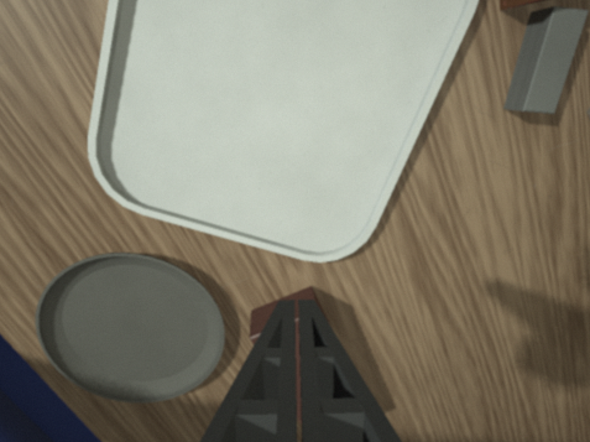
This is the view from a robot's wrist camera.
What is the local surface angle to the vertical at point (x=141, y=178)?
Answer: Roughly 90°
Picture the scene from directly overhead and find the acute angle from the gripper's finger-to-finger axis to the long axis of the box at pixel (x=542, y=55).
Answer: Roughly 84°
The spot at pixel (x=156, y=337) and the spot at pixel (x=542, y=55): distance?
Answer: Roughly 36 cm
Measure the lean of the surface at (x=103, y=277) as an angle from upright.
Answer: Roughly 90°
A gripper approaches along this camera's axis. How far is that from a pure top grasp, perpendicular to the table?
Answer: Roughly 22°
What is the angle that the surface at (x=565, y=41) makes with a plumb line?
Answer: Roughly 90°
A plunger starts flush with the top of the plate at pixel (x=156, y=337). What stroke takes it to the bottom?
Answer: Roughly 1 cm
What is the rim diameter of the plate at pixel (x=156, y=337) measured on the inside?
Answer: Roughly 15 cm
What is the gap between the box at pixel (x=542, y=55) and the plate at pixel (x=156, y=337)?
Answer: Roughly 26 cm
